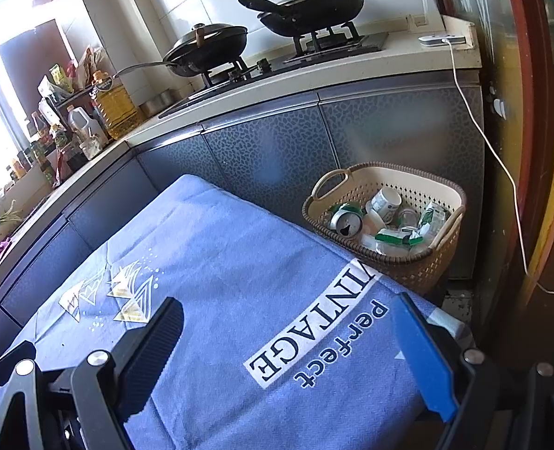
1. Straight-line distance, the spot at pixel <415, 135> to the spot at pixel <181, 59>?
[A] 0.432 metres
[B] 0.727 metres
[B]
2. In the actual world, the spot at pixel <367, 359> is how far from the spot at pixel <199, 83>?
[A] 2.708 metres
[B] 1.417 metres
[B]
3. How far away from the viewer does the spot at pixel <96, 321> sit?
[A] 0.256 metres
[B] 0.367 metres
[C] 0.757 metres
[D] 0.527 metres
[B]
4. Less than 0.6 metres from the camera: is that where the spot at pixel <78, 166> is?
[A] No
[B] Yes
[A]
